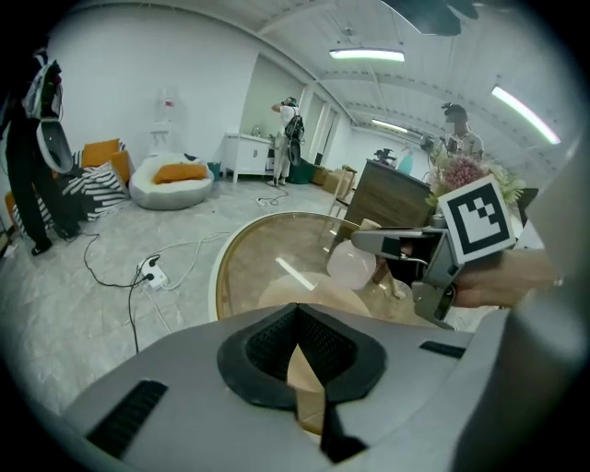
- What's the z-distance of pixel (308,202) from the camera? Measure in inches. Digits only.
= 86.3
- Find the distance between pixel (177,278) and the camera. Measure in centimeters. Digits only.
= 57.4
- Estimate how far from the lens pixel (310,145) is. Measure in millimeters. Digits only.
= 3771
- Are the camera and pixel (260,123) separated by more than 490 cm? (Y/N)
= N
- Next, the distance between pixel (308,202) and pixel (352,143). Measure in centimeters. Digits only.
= 440.3
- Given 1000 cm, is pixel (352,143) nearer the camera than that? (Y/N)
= Y
